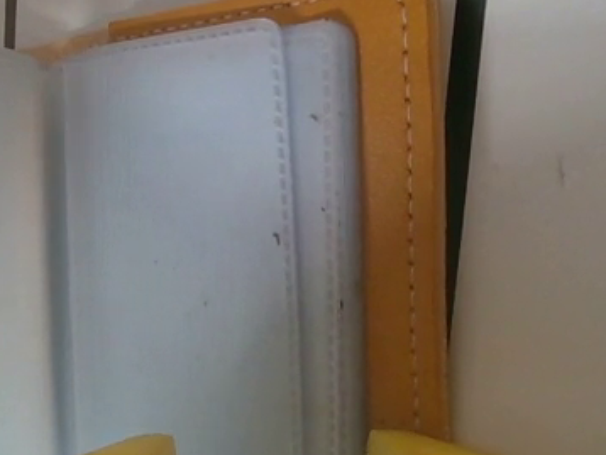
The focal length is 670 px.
What's the z-distance of the spot at pixel [535, 286] from the camera? Answer: 3.3 inches from the camera.
Is the spot at pixel [110, 29] set back farther from the camera than the spot at pixel [344, 425]? Answer: yes
Find the distance between the spot at pixel [129, 197] and the spot at pixel [229, 285]. Answer: I'd say 0.9 inches.
